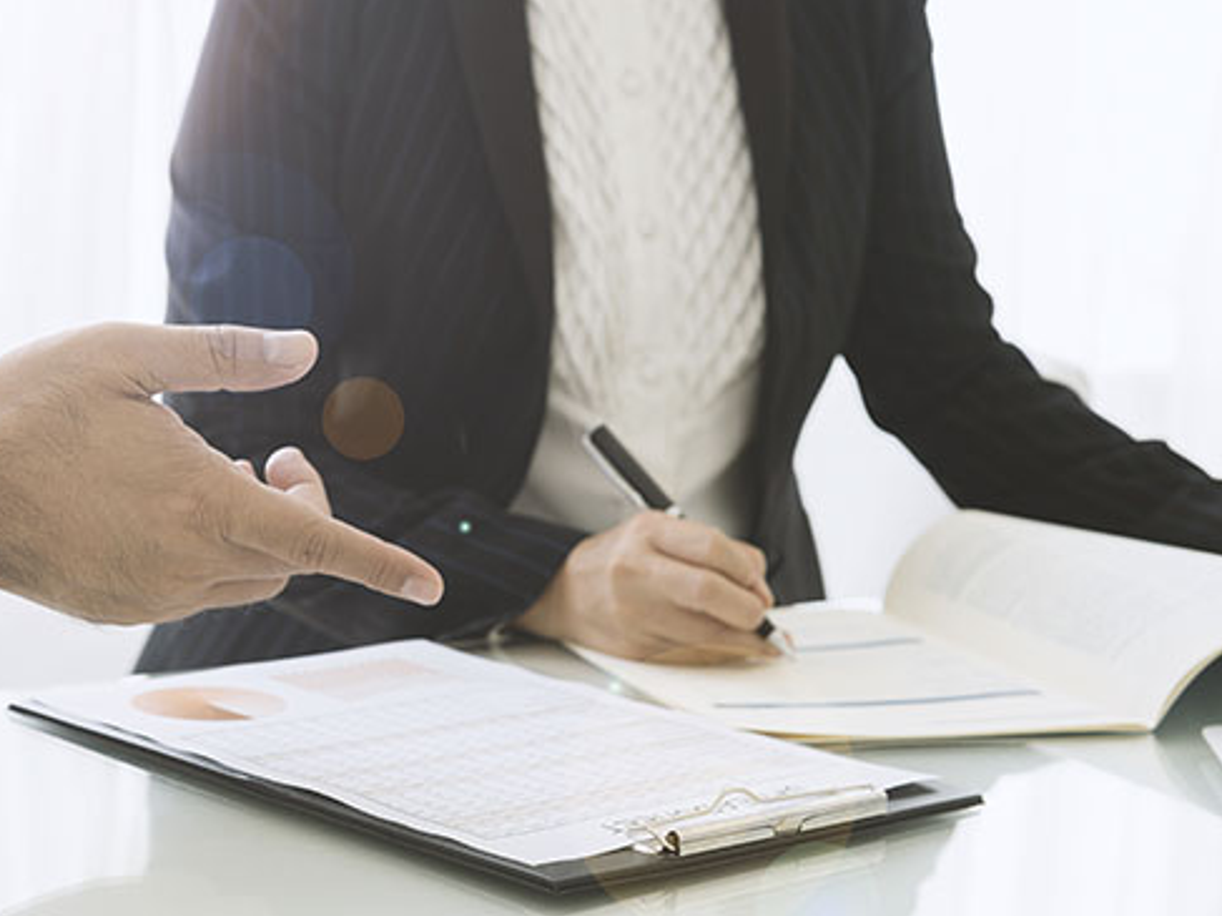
true distance the black clipboard at pixel (x=478, y=859) to the document on clipboard at pixel (x=485, y=756) (centimetres):
11.1
the document on clipboard at pixel (x=485, y=756) maximum length (centimetres):
34.1
depth of the document on clipboard at pixel (x=485, y=756) (centimetres):
92.3
